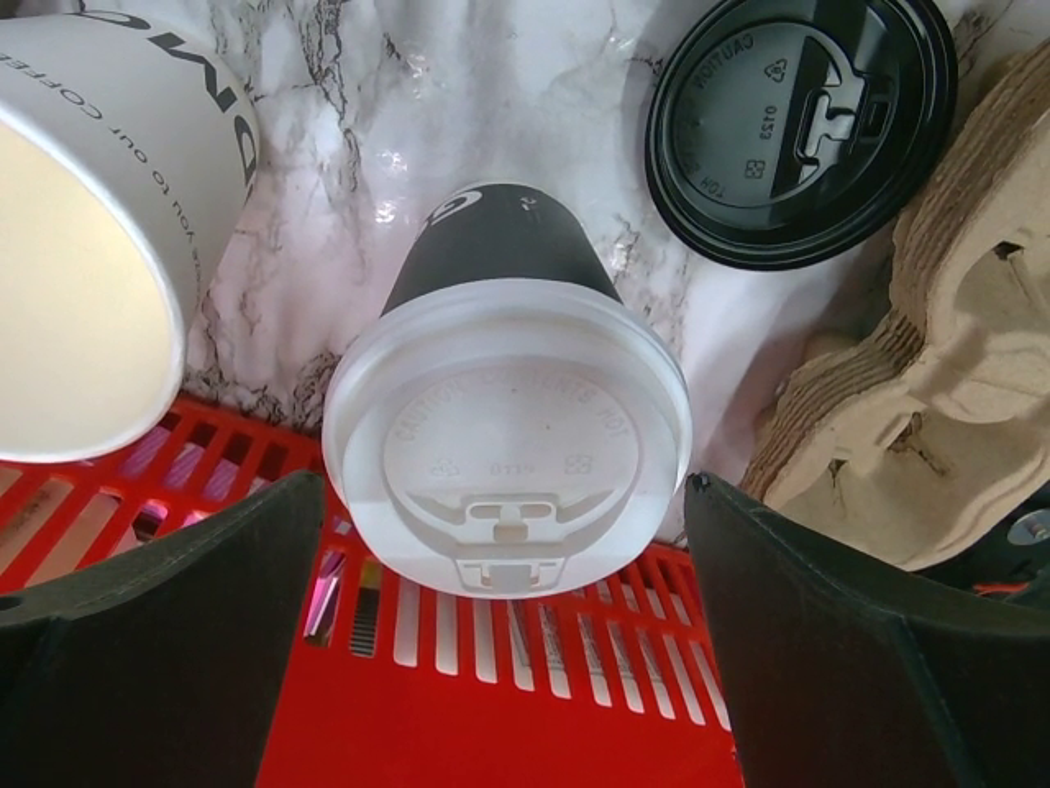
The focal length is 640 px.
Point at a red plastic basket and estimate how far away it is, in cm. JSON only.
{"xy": [417, 685], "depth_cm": 20.8}
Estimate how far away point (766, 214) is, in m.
0.23
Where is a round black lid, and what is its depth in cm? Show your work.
Position in the image: (799, 119)
Endpoints: (647, 134), (947, 134)
Size in the image = 947 - 647 = 300 px
Real size ~ 9.2 cm
Distance = focal length * real size / size in the image = 640 * 9.2 / 300 = 19.6 cm
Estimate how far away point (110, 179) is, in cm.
11.4
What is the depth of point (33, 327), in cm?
15.8
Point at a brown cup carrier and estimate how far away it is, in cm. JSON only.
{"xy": [906, 439], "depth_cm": 28.0}
